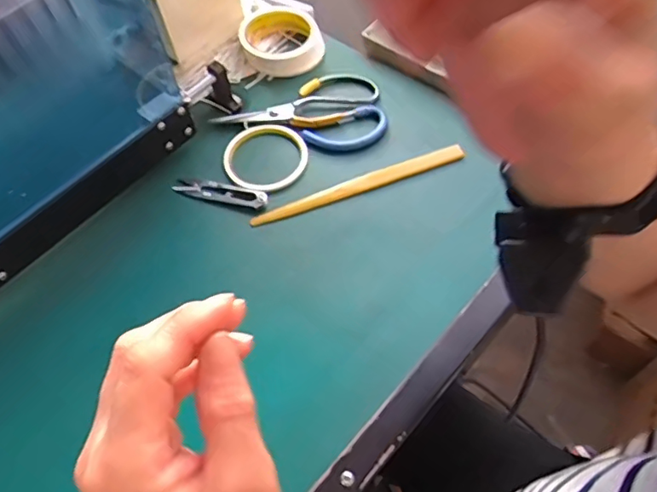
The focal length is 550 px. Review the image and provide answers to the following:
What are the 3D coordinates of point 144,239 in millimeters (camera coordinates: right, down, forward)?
(-192, -7, 567)

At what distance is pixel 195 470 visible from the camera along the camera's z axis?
184mm

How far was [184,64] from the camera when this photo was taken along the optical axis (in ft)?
2.210

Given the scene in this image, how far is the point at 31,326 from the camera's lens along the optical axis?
1.728ft

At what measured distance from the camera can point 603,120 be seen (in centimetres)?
19.8

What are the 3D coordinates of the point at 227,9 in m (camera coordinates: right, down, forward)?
(-0.126, -0.292, 0.676)

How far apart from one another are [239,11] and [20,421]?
52.5 centimetres

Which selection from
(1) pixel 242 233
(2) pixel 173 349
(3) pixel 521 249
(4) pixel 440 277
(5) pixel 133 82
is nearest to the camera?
(2) pixel 173 349

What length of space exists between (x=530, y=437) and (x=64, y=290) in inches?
21.99

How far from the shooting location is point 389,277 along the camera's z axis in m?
0.523

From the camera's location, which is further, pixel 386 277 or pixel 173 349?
pixel 386 277

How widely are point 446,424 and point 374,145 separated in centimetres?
38.0

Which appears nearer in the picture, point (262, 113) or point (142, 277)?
point (142, 277)

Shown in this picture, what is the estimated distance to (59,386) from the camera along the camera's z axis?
518 mm

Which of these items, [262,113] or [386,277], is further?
[262,113]

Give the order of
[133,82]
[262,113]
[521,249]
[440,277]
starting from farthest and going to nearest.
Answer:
[133,82] > [262,113] > [440,277] > [521,249]

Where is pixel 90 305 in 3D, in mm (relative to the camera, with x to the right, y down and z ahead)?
(-241, 60, 550)

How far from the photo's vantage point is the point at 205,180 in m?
0.586

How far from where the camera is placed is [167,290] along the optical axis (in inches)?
22.28

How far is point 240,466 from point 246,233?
391mm

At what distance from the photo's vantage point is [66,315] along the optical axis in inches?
21.28

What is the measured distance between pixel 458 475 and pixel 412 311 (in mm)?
297

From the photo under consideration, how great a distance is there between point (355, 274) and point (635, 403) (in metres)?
0.733
